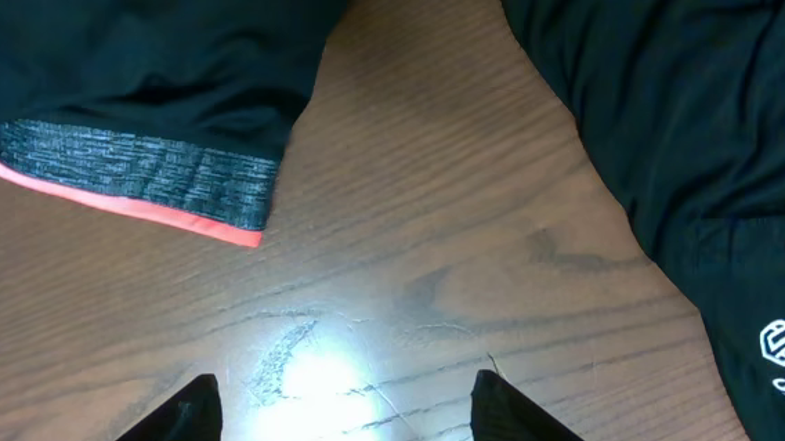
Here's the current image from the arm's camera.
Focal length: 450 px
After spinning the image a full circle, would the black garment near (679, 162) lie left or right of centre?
right
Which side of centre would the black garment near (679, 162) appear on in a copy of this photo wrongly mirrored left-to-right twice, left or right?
right
